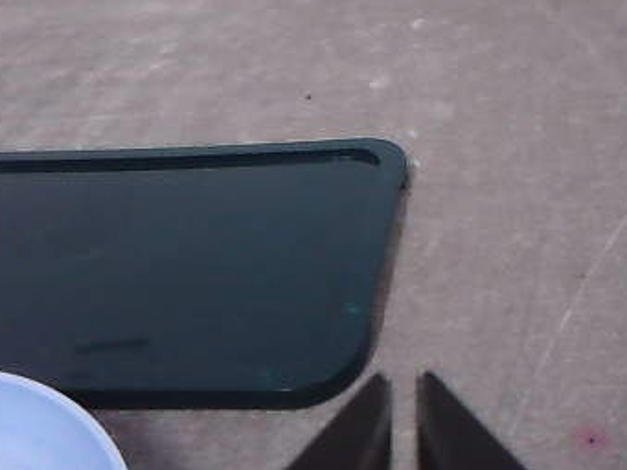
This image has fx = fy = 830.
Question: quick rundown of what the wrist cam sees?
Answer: A dark, rounded-corner tray lies on a scuffed greyish surface, running out of frame on the left. Part of a pale blue rounded object shows at the lower left, and two dark gripper fingertips are at the bottom. There's also a small pinkish spot on the surface at the lower right.

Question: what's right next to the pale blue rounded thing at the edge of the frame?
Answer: The dark tray is right next to it.

Question: camera to the flat black tray at (111,276) longer than camera to the spot at (618,19)?
Answer: no

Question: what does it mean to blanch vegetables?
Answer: Boil briefly, then cool in ice water

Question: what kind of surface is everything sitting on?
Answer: A worn, stained grey-brown surface

Question: Is the spot at (249,221) more than 190 mm from where the picture was taken?
Answer: yes

